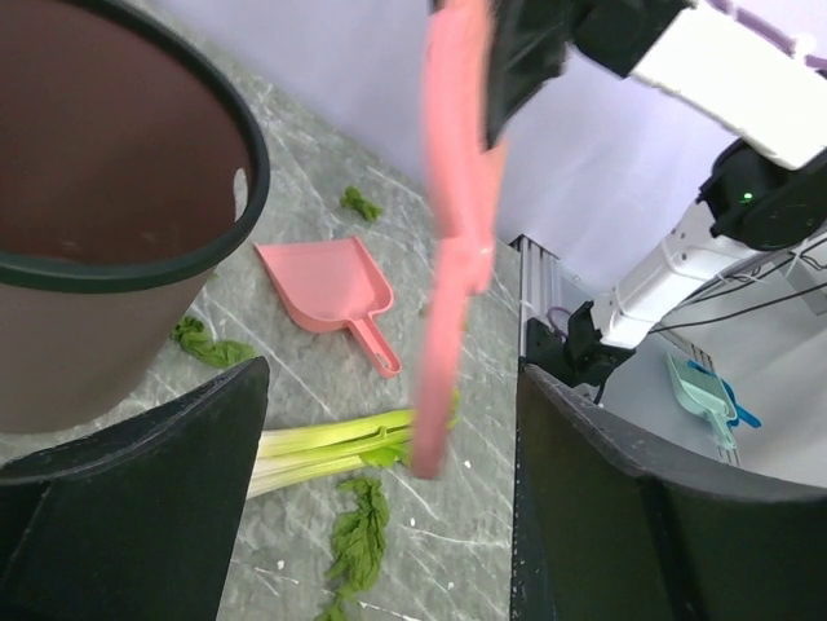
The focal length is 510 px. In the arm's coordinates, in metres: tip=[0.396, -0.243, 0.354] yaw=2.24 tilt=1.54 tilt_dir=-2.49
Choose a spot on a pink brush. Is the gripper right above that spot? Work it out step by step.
Pink brush: at (463, 171)
Going straight down, the gripper lands at: (173, 567)
Error right in the picture ~ 0.004 m
Error up in the picture ~ 0.060 m
Picture right, in the arm's axes = (cos(yaw), sin(yaw)) = (cos(2.24), sin(2.24)) = (-0.620, 0.784)
Picture up, in the arm's axes = (-sin(yaw), cos(yaw)) = (-0.784, -0.620)
Move = error right * picture right + error up * picture up = 0.004 * (-0.620, 0.784) + 0.060 * (-0.784, -0.620) = (-0.050, -0.034) m
New position = tip + move = (0.396, -0.243) + (-0.050, -0.034) = (0.346, -0.277) m
Distance to move = sqrt((-0.050)**2 + (-0.034)**2) = 0.060 m
Lined up (within 0.02 m)? 0.060 >= 0.02, so no
